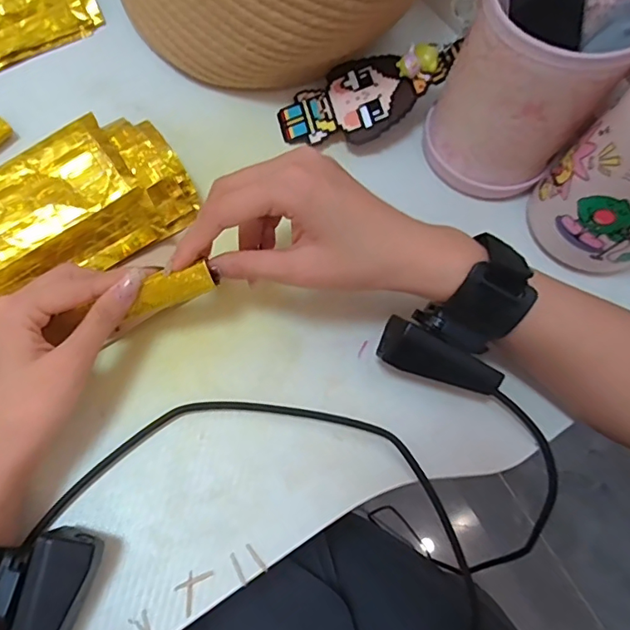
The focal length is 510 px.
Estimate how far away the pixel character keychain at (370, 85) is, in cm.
38.9
